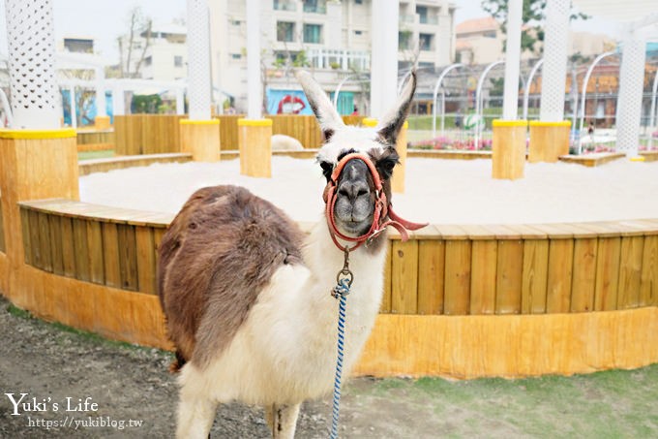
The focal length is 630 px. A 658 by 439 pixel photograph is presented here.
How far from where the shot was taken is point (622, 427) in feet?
11.9

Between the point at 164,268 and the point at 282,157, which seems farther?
the point at 282,157

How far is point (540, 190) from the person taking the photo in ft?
28.8

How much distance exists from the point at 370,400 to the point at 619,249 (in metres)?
2.00

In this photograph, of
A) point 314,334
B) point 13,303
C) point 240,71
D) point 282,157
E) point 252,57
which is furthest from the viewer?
point 240,71

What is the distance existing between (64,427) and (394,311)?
218cm

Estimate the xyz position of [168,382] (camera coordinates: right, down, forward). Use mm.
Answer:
(-1091, 1108, 4277)

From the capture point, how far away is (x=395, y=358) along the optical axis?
4344 millimetres

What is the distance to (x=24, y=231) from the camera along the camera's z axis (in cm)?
567

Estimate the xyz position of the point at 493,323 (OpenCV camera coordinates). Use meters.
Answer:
(1.12, 0.70, 4.27)

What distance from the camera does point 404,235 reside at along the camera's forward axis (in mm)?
2281

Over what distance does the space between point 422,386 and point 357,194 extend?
2.54 m

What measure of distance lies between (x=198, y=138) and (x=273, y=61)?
32.4m

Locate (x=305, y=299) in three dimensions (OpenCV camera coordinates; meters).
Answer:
(-0.09, 0.30, 2.35)

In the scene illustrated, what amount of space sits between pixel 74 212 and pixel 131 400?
1806 millimetres

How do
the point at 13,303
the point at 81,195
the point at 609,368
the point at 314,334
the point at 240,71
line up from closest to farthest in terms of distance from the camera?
the point at 314,334 < the point at 609,368 < the point at 13,303 < the point at 81,195 < the point at 240,71

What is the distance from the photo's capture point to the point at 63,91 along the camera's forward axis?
39.8 metres

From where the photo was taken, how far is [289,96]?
3384 centimetres

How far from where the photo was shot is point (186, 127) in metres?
12.5

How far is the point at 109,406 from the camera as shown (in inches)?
154

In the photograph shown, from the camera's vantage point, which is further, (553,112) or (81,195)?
(553,112)

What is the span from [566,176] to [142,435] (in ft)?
27.1

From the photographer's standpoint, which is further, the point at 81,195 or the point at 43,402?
the point at 81,195
